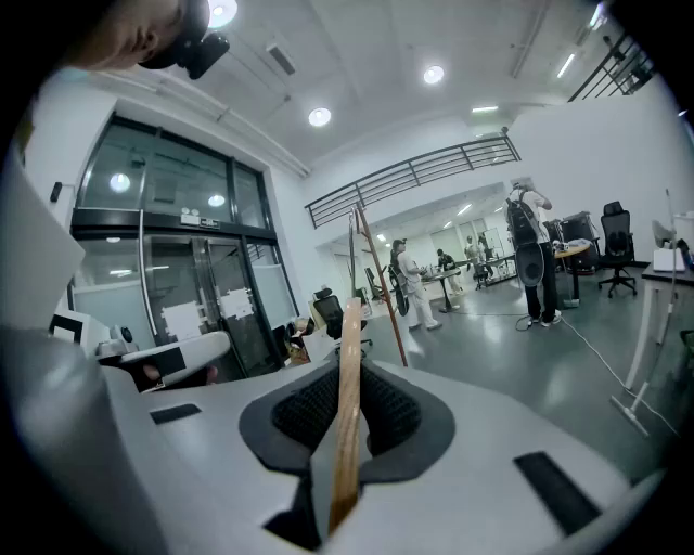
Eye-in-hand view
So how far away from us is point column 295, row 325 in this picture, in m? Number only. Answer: 2.949
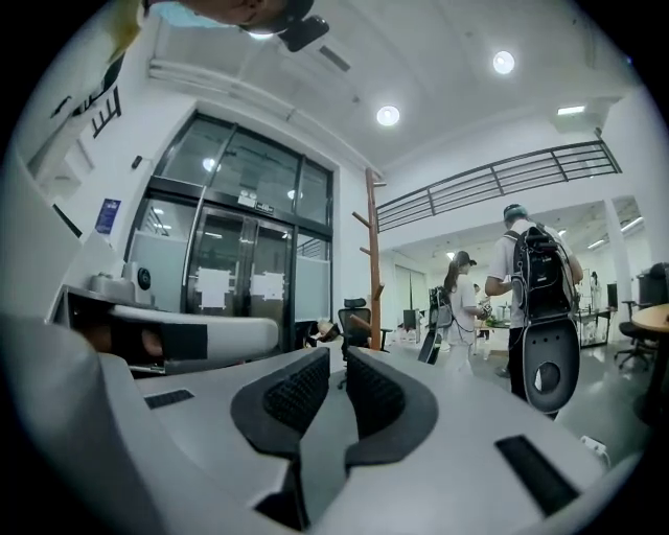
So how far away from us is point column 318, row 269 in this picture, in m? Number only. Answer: 3.306
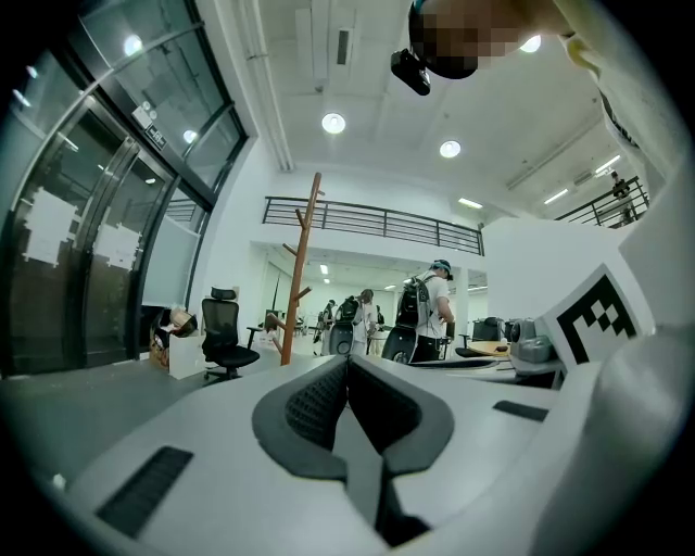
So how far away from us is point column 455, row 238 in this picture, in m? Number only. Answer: 4.144
